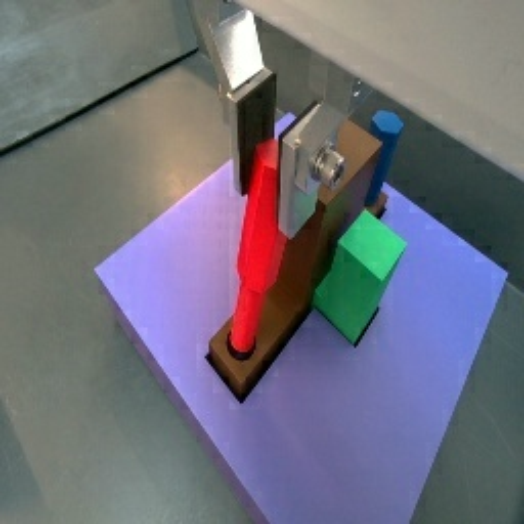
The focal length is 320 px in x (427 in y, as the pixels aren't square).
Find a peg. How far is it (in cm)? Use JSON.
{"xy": [256, 256], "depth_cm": 16.3}
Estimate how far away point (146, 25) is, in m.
0.456
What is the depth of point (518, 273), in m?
0.312
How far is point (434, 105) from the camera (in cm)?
6.4
